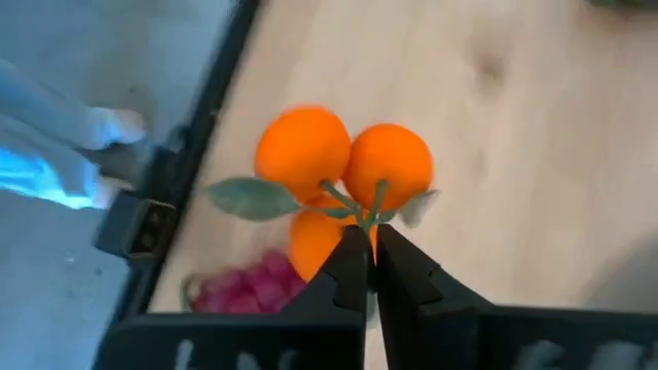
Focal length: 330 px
the spot at pixel <138, 245> depth value: 248 millimetres
which farther the oranges at <341, 163> vs the spot at pixel <576, 113>: the spot at pixel <576, 113>
the spot at pixel <212, 84> / the oranges at <341, 163> distance: 210 millimetres
